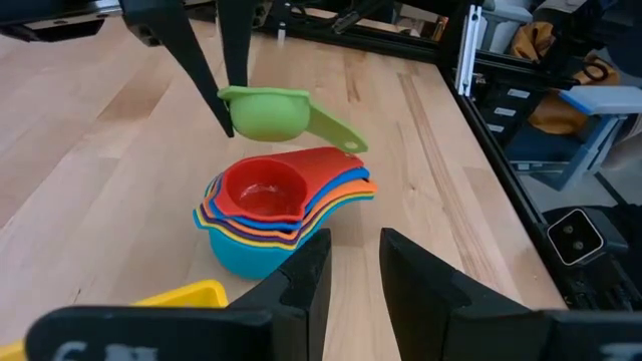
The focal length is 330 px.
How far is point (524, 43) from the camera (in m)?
1.17
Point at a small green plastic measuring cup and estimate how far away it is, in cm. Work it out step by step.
Location: (275, 113)
Edges: (290, 138), (296, 90)
Span in the image = √((296 - 290)² + (138 - 90)²) = 48 px
Real span ≈ 2.8 cm
Depth = focal length · real span / span in the image = 330 · 2.8 / 48 = 19.2 cm
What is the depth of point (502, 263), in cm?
30.8
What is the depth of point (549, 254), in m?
0.32
